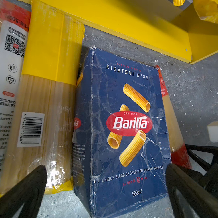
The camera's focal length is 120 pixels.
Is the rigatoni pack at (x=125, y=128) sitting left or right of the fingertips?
right
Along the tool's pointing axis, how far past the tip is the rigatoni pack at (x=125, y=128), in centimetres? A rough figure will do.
8 cm
